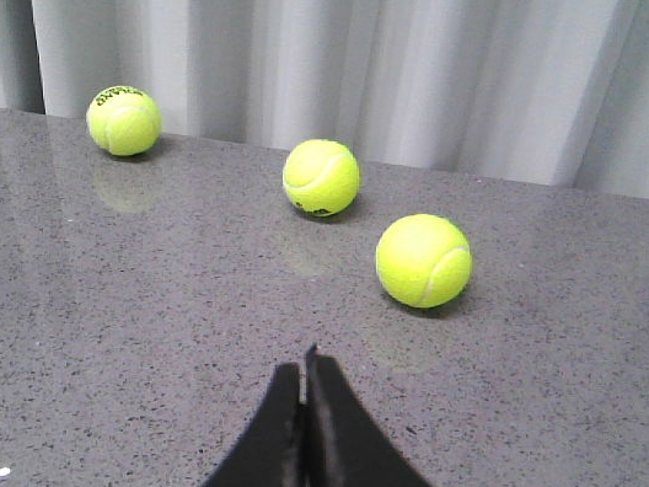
- closer: point (243, 485) or point (639, 68): point (243, 485)
- viewer distance to point (66, 203) (millimetres): 509
- which nearer point (554, 257) vs point (159, 295): point (159, 295)
- sensor-to-point (73, 146) distance (millimetres): 602
